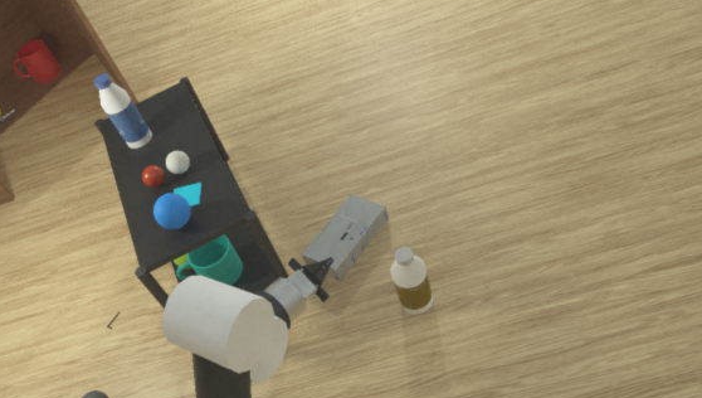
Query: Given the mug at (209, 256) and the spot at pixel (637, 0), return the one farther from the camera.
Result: spot at pixel (637, 0)
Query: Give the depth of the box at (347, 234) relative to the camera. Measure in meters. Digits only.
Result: 1.27
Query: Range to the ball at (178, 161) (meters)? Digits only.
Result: 1.16
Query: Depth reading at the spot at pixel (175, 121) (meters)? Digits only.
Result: 1.30
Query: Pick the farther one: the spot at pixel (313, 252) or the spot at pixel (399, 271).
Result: spot at pixel (313, 252)
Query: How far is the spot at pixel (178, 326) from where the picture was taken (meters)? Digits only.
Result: 0.79
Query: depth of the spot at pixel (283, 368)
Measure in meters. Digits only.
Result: 1.14
